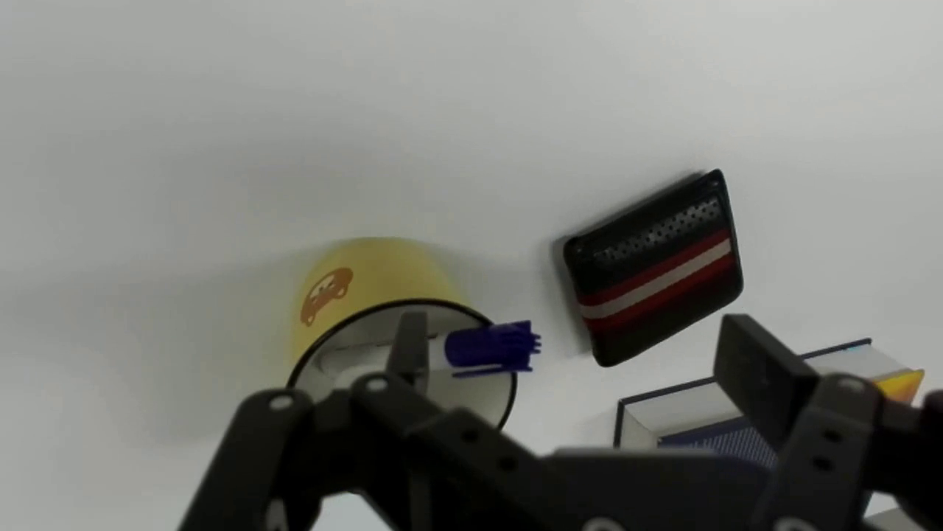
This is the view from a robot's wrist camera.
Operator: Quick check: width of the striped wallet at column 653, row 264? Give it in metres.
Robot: Probably around 0.11 metres.
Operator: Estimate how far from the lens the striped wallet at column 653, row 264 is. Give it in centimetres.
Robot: It's 31 centimetres away.
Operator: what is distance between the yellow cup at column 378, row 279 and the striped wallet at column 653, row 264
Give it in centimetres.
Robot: Around 16 centimetres, point to point.
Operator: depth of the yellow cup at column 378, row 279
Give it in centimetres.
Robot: Maybe 24 centimetres.
